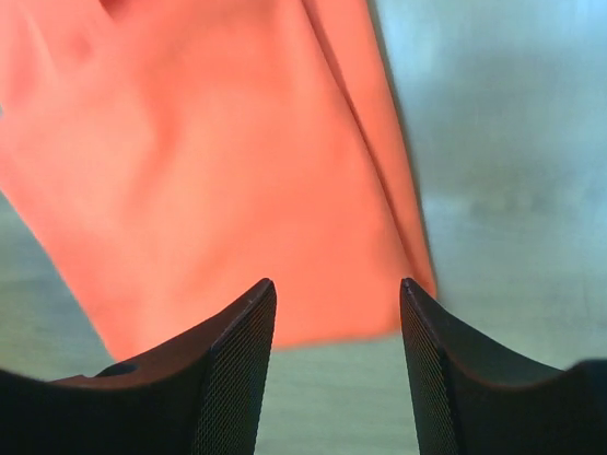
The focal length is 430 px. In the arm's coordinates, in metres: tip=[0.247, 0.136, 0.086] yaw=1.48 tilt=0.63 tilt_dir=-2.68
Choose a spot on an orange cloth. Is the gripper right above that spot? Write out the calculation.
Orange cloth: pixel (202, 144)
Spot straight below the gripper: (391, 225)
Gap right in the picture: about -0.106 m
Gap up in the picture: about 0.036 m
Picture right, in the arm's axes = (cos(yaw), sin(yaw)) = (cos(1.48), sin(1.48)) = (0.091, 0.996)
Picture up, in the arm's axes = (-sin(yaw), cos(yaw)) = (-0.996, 0.091)
Move = gap right * picture right + gap up * picture up = -0.106 * (0.091, 0.996) + 0.036 * (-0.996, 0.091) = (-0.046, -0.102) m
New position = tip + move = (0.247, 0.136) + (-0.046, -0.102) = (0.201, 0.034) m
Distance to move = sqrt((-0.046)^2 + (-0.102)^2) = 0.112 m
Lined up (within 0.02 m)? 0.112 >= 0.02, so no
